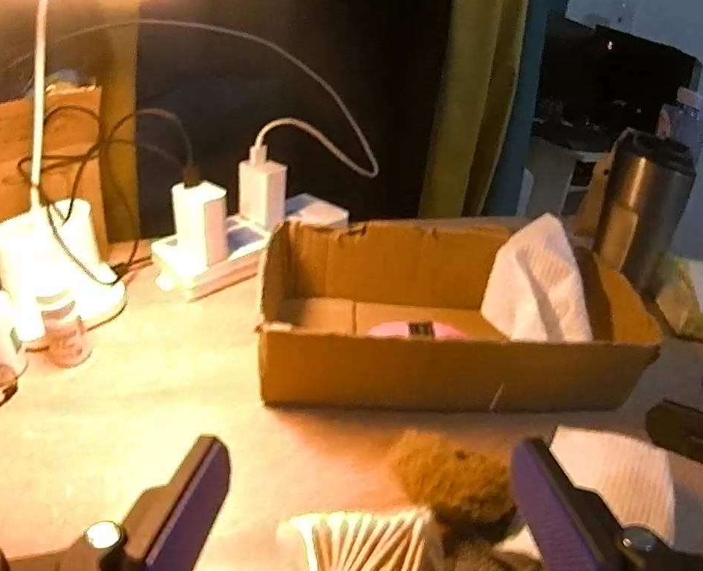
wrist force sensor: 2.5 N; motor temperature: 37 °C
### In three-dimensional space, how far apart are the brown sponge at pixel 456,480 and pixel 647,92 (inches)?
70.9

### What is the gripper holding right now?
Nothing, it appears empty.

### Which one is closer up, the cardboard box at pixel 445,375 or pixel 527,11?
cardboard box at pixel 445,375

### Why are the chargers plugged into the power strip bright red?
They aren't red; the chargers on the power strip are white.

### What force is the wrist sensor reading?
The wrist force sensor reads 2.5 N.

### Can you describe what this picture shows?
A gripper's two jaws reach over a lit table with an open cardboard box, white tissues, a fuzzy brown object, a bundle of thin white sticks, and chargers plugged into a power strip.

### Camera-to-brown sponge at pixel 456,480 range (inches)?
7.6

